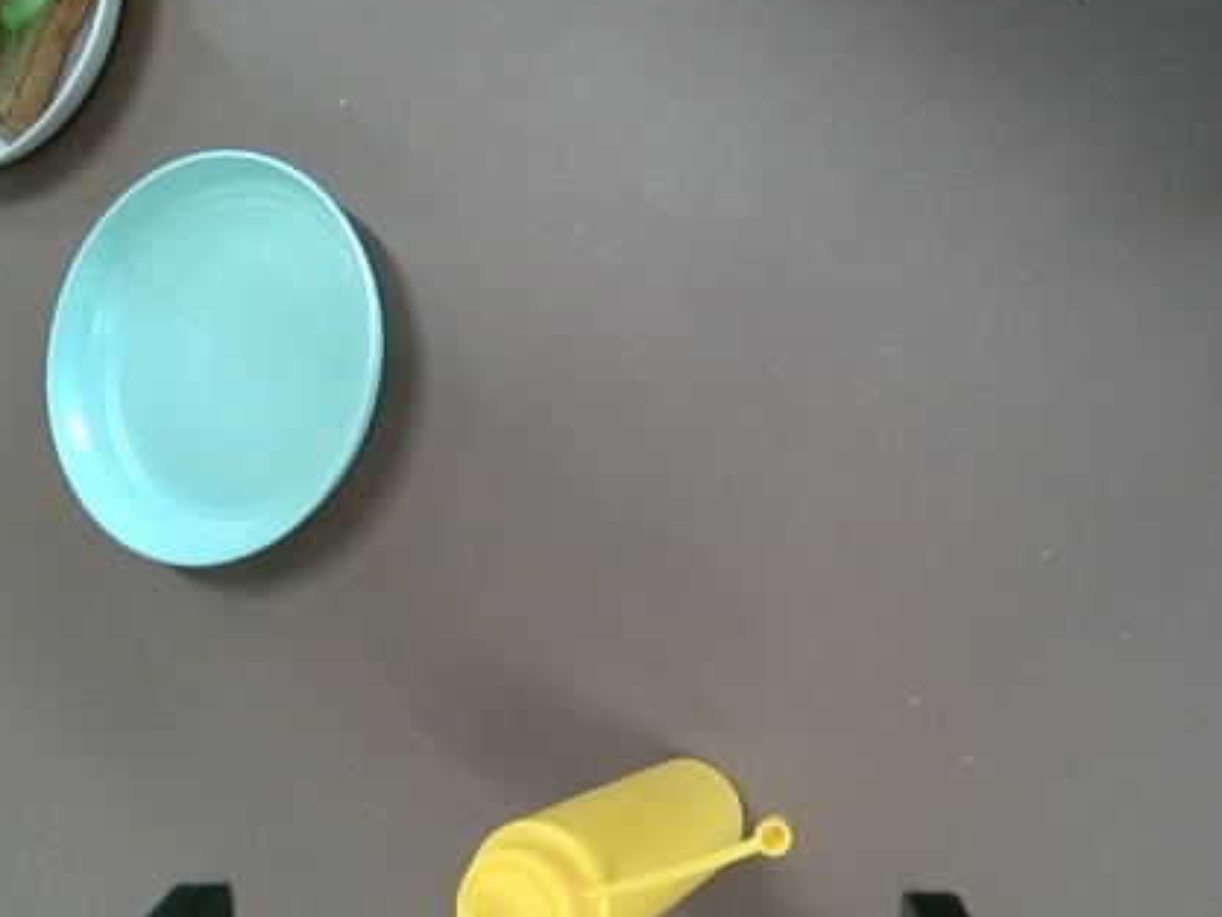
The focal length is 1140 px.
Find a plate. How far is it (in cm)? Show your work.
Position in the image: (218, 323)
Opposite edges: (215, 153), (215, 563)
Size in pixels = 563 - 153 = 410 px
Real size ~ 19.7 cm
Depth = focal length * real size / size in pixels = 1140 * 19.7 / 410 = 54.8 cm
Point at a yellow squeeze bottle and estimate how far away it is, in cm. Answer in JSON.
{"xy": [569, 880], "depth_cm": 32.1}
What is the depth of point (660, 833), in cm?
36.5
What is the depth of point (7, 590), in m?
0.61
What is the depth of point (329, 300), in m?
0.53
